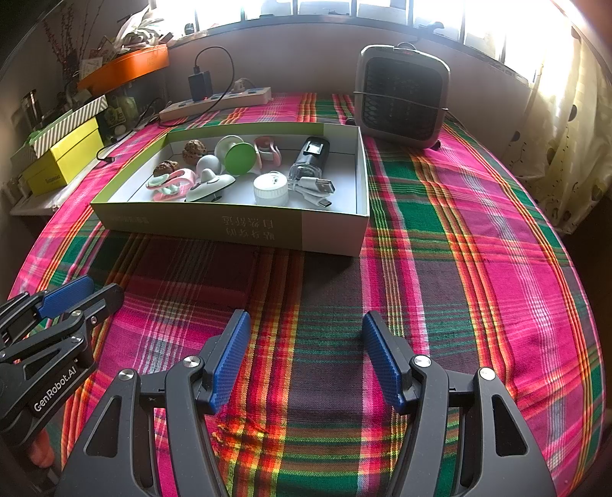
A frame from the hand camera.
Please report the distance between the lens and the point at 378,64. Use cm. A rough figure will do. 20 centimeters
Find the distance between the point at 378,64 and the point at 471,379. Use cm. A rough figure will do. 30 centimeters
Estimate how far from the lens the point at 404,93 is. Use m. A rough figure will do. 0.21 meters
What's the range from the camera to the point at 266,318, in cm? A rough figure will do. 13 centimeters
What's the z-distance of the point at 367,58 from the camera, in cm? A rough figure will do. 20 centimeters
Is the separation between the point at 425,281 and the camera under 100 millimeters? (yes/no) no
